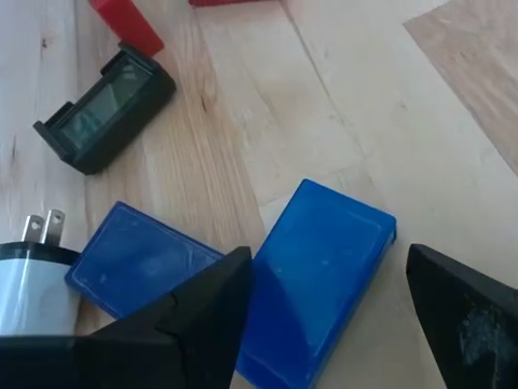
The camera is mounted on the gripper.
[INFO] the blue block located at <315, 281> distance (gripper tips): 1.4 cm
